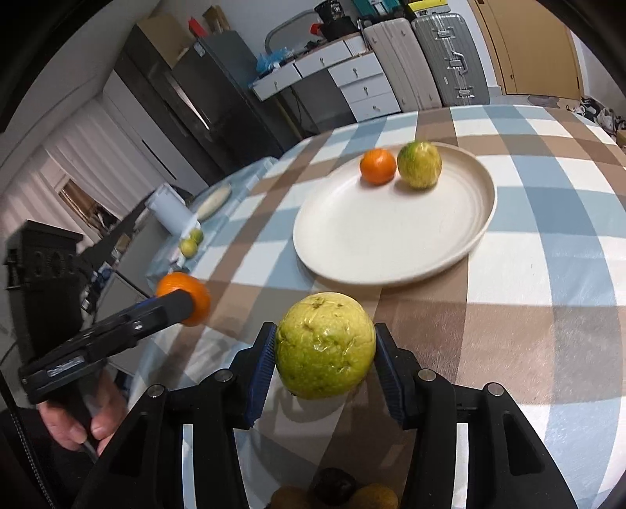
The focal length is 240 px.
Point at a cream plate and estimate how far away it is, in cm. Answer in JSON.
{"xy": [357, 232], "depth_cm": 23.0}
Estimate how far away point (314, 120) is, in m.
2.07
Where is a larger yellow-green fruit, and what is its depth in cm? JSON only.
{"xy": [324, 347], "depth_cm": 8.8}
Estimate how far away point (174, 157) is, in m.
2.44
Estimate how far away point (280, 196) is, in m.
0.38
